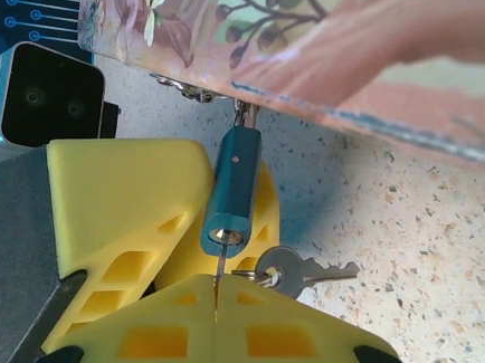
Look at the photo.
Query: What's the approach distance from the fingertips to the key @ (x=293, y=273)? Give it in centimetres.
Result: Still 2.9 cm.
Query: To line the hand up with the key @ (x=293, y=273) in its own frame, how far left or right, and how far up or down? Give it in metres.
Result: Move 0.023 m right and 0.021 m down.
